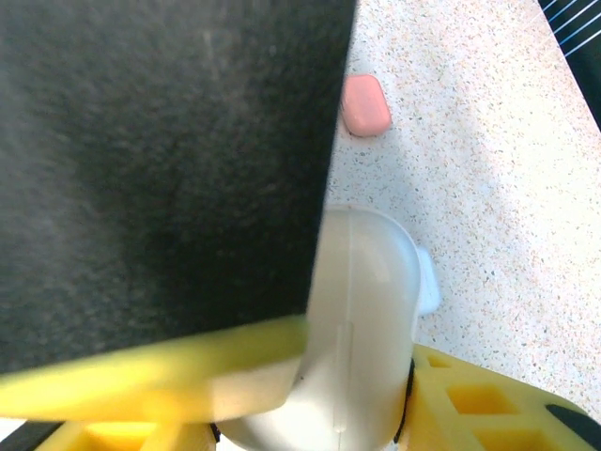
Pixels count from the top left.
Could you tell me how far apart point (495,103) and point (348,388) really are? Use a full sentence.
The distance separating point (495,103) and point (348,388) is roughly 44.7 cm.
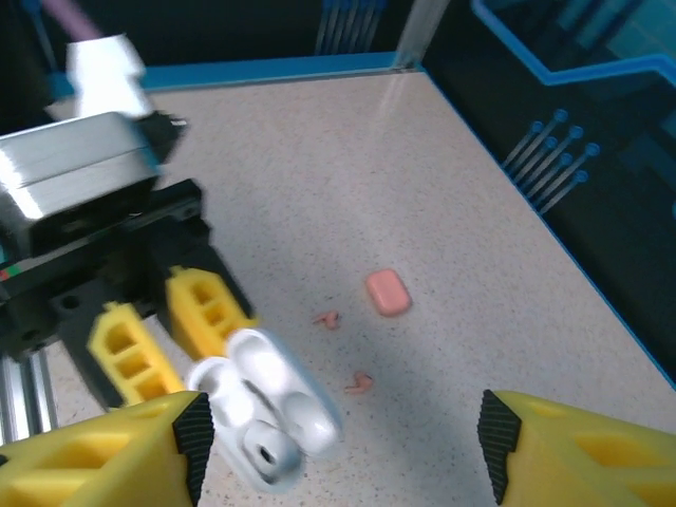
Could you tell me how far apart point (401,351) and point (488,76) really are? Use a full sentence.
The distance separating point (401,351) and point (488,76) is roughly 53.3 cm.
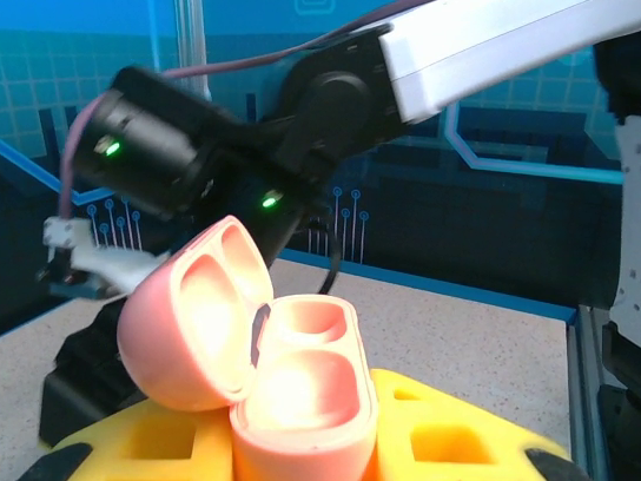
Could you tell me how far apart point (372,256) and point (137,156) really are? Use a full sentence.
The distance separating point (372,256) and point (137,156) is roughly 68.0 cm.
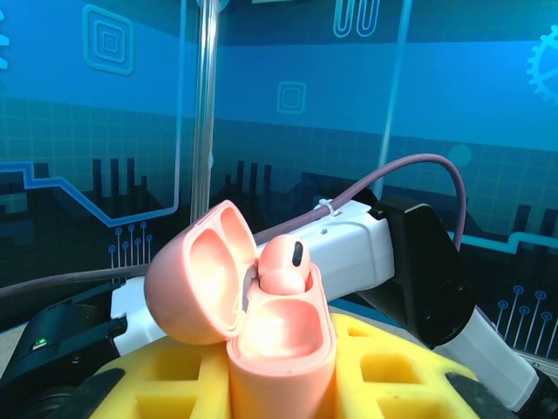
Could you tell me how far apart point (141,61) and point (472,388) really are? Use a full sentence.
The distance separating point (141,61) and point (472,388) is roughly 87.3 cm.
